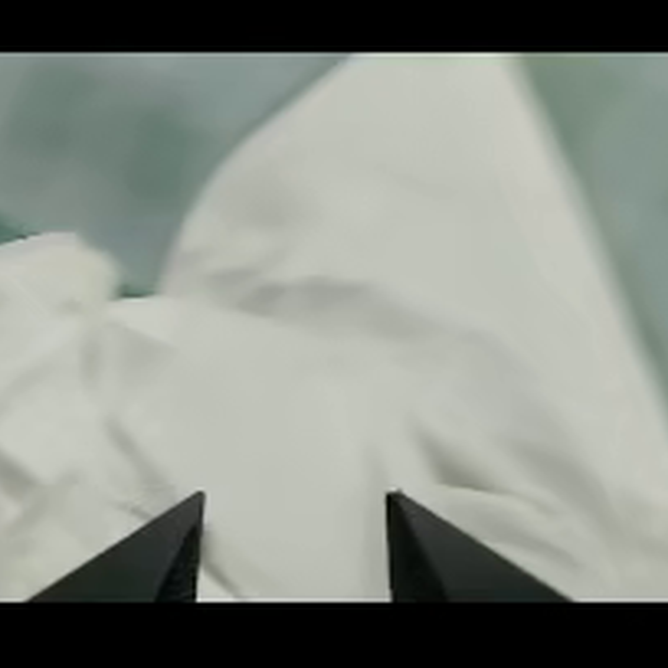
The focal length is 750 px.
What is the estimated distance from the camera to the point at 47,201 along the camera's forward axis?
1.283ft

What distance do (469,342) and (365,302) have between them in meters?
0.049

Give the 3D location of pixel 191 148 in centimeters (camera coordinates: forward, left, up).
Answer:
(36.2, 6.9, 8.9)

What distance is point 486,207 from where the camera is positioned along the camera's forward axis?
31.9 cm

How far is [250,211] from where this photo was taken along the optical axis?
13.88 inches

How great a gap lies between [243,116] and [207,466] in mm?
165

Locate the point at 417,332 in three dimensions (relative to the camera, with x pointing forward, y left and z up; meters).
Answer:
(0.334, -0.037, 0.001)

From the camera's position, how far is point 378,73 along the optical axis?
1.086 feet

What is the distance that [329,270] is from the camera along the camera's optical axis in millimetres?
337

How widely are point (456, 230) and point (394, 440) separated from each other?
0.096 m

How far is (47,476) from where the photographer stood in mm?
354

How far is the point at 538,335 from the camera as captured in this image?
1.045 feet

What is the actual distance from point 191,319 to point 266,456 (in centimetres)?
7.7

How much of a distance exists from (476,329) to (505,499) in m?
0.074

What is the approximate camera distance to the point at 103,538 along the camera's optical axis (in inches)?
13.86

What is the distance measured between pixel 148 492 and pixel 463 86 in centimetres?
23.1

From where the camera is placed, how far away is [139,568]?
13.9 centimetres

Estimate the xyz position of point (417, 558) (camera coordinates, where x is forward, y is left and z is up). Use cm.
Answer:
(16.5, -1.8, -4.9)
